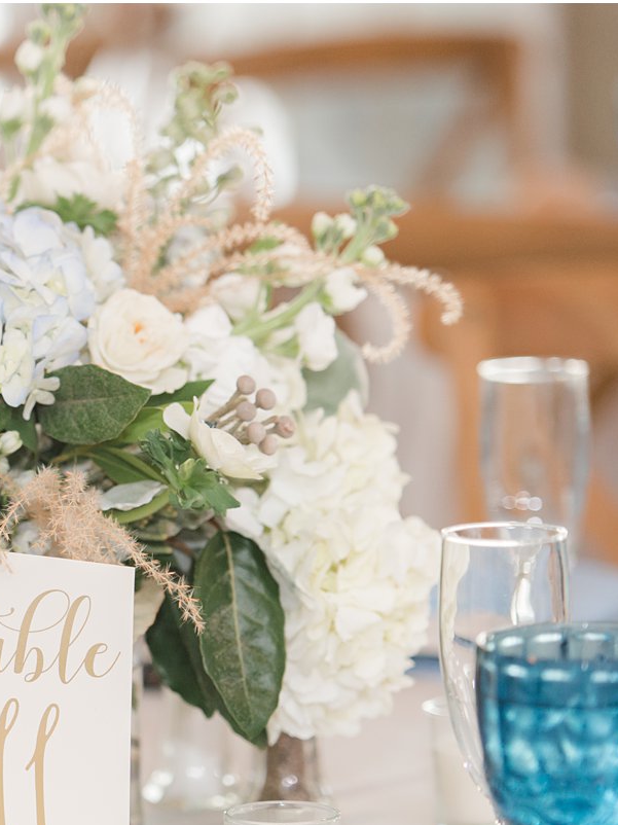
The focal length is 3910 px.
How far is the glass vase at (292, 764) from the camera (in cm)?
193.5
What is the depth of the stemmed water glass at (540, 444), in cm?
221.1
